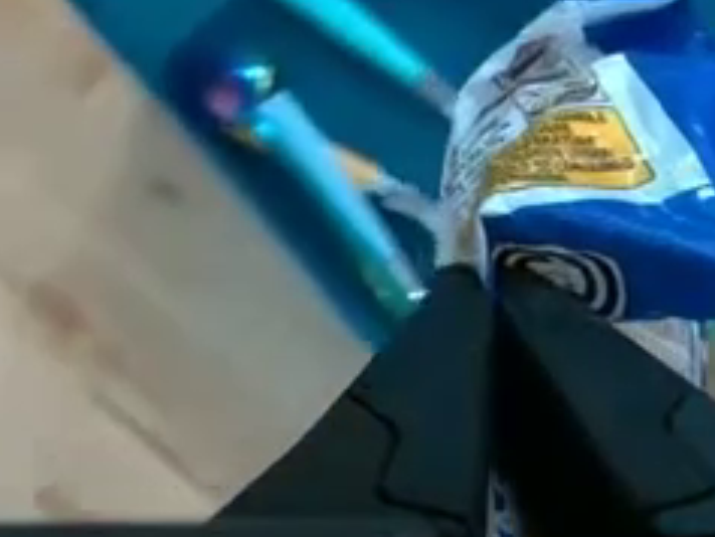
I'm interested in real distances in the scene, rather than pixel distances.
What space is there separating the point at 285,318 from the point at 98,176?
0.384 feet

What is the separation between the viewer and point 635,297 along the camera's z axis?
0.342 ft

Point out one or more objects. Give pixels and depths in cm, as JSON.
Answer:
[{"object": "blue snack bag", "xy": [616, 176], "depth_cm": 10.2}]

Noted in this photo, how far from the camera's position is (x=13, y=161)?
0.46 m

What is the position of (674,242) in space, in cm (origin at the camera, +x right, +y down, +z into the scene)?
(3.2, -0.3, 9.9)

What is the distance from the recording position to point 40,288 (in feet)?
1.42

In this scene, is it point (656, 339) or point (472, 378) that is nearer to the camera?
point (472, 378)

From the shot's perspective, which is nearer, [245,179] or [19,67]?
[245,179]

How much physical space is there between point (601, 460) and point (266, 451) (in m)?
0.32

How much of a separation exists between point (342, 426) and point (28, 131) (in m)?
0.43

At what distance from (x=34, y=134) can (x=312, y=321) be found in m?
0.17

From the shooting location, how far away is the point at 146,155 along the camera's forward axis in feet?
1.46

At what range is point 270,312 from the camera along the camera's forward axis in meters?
0.40

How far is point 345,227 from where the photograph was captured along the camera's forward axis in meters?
0.39

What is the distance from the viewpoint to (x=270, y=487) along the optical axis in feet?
0.21

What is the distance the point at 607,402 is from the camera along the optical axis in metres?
0.08

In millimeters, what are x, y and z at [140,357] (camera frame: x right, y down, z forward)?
(-87, 35, 410)
